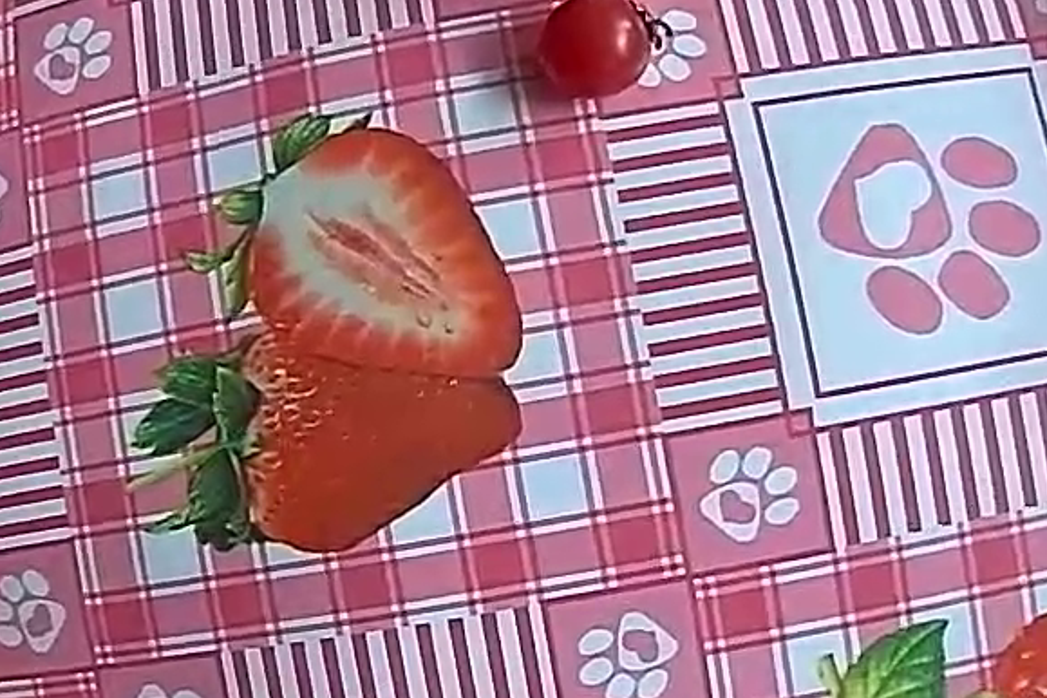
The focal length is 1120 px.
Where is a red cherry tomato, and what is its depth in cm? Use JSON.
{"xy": [592, 46], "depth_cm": 20.9}
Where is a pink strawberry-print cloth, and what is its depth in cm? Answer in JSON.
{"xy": [914, 308], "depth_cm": 21.9}
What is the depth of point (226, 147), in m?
0.231
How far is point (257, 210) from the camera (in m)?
0.229
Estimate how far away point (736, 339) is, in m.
0.221
